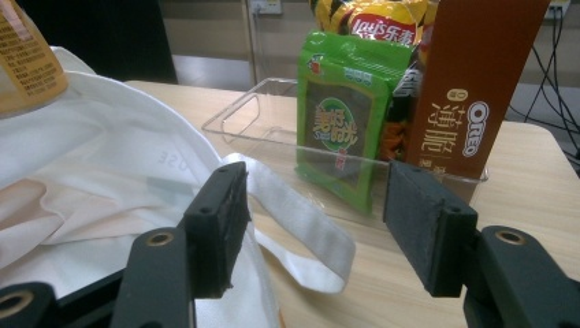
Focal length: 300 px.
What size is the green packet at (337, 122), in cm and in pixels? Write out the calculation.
Actual size ≈ 13.8 cm
Endpoints: (321, 184), (359, 38)
Size in pixels = √((359 − 321)² + (184 − 38)²) = 151 px
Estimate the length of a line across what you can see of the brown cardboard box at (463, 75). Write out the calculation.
Actual size ≈ 5.6 cm
Endpoints: (427, 61), (511, 94)
Size in pixels = √((511 − 427)² + (94 − 61)²) = 90 px
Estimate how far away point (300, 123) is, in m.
0.311
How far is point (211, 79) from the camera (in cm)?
234.8
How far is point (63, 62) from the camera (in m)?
0.195
